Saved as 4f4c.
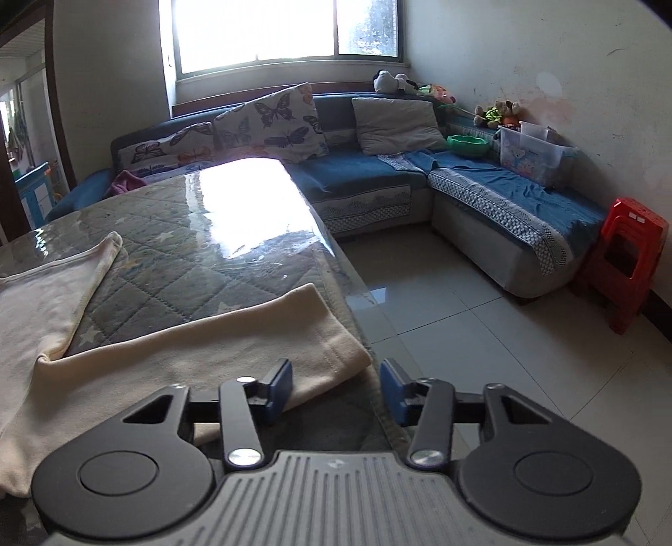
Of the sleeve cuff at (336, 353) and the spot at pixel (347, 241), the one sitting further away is the spot at pixel (347, 241).
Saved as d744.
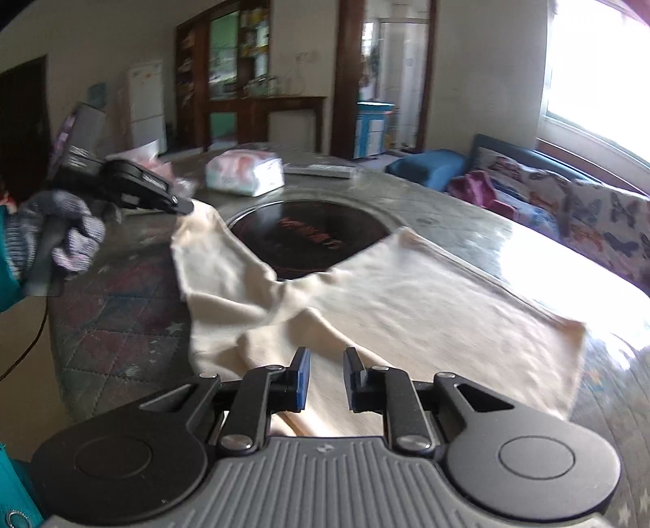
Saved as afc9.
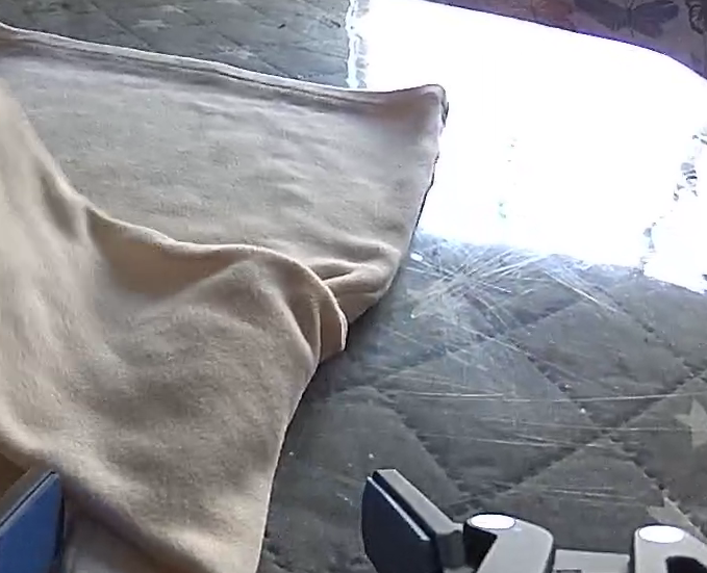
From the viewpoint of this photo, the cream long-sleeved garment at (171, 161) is 31.1 cm away.
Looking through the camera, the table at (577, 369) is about 25.1 cm away.
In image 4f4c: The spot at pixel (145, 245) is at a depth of 31.1 cm.
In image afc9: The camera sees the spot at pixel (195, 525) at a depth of 15.9 cm.
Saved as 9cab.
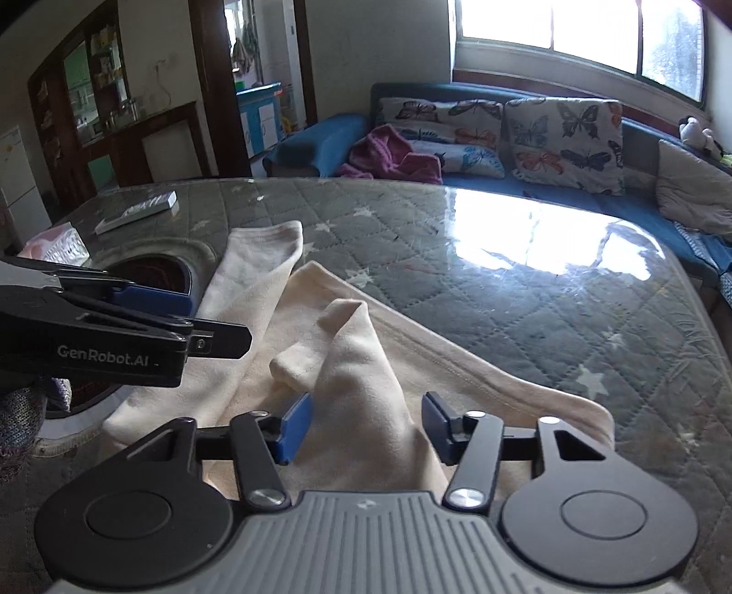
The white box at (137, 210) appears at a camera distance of 44.6 cm.
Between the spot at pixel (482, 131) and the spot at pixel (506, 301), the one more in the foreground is the spot at pixel (506, 301).
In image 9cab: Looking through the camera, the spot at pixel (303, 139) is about 116.0 cm away.
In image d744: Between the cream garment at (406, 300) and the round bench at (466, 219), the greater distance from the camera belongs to the round bench.
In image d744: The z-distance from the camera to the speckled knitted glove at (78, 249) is 21.0 cm.
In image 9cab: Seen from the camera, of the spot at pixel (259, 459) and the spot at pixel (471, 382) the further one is the spot at pixel (471, 382).
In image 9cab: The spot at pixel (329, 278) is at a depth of 26.8 cm.
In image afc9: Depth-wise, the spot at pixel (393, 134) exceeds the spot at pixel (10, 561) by 27.1 cm.
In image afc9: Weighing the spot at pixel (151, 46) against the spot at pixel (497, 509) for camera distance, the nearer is the spot at pixel (497, 509).
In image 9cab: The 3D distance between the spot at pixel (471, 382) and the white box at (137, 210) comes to 54.6 cm.
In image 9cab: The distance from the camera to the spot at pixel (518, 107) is 124.7 cm.
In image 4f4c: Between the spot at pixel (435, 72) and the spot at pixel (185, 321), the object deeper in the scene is the spot at pixel (435, 72).
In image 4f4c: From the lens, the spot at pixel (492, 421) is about 7.0 cm away.
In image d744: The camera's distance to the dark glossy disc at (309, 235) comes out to 40.9 cm.
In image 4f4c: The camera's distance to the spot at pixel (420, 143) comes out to 176.0 cm.
